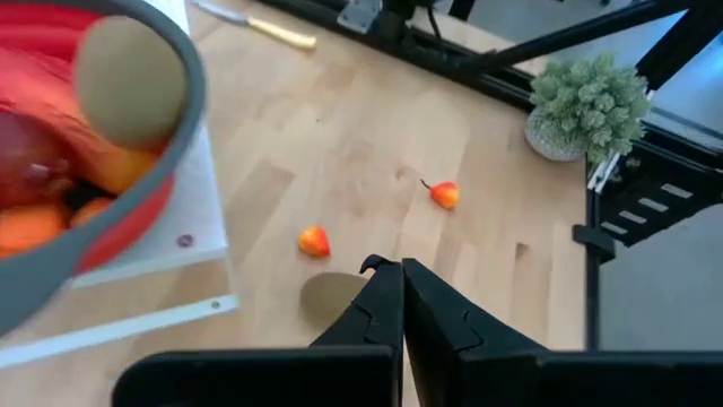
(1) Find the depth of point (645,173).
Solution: Point (645,173) sits about 23.5 in away.
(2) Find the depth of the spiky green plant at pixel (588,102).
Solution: The spiky green plant at pixel (588,102) sits about 17.2 in away.
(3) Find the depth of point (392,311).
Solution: Point (392,311) sits about 2.8 in away.
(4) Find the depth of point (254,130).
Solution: Point (254,130) sits about 18.1 in away.
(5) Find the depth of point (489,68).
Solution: Point (489,68) sits about 22.1 in away.
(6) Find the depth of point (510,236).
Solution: Point (510,236) sits about 17.8 in away.
